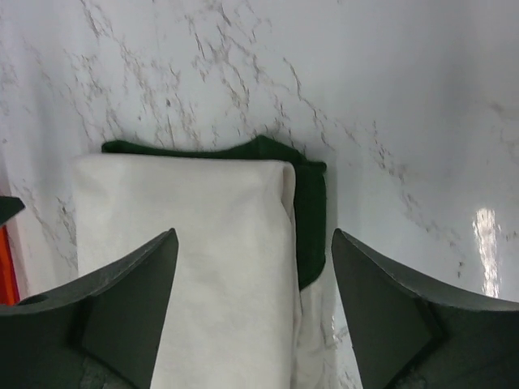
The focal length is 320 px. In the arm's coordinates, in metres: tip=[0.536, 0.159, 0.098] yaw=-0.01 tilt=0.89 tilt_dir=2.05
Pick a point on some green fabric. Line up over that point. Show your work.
Green fabric: at (310, 186)
Where the gripper would land: (299, 219)
Offset right in the image ≈ 0.005 m
Offset up in the image ≈ 0.020 m
Image right, in the arm's axes = (cos(yaw), sin(yaw)) = (cos(-0.01), sin(-0.01)) = (1.000, -0.010)
Image up, in the arm's axes = (-sin(yaw), cos(yaw)) = (0.010, 1.000)
Move = offset right × image right + offset up × image up = 0.005 × (1.000, -0.010) + 0.020 × (0.010, 1.000) = (0.005, 0.020) m
New position = tip + move = (0.536, 0.159) + (0.005, 0.020) = (0.541, 0.179) m
Length of the move = √(0.005² + 0.020²) = 0.021 m
Lined up before moving (within 0.02 m)? 0.021 ≥ 0.02, so no
